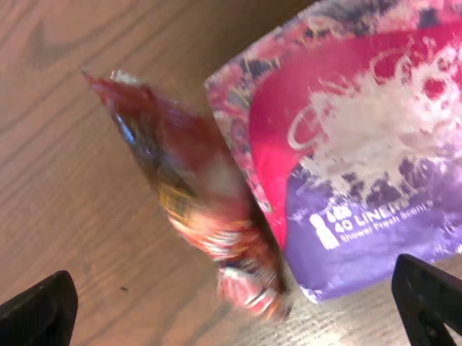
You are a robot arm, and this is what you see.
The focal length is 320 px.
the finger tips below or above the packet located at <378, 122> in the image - below
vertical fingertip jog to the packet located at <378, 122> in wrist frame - 4 centimetres up
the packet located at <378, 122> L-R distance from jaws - 6 centimetres to the right
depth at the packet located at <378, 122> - 12 centimetres
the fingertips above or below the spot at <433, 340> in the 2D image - above
